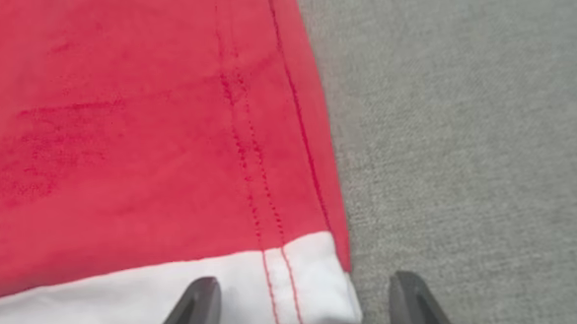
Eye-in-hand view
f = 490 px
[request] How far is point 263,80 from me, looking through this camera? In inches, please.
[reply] Around 5.5 in.
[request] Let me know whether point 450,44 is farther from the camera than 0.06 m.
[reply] Yes.
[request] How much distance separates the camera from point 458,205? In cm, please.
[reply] Around 10.5 cm.
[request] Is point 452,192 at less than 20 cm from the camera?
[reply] Yes.
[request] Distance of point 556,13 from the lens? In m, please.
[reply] Around 0.127 m.
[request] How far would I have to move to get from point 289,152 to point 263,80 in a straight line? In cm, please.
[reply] Around 2.5 cm.
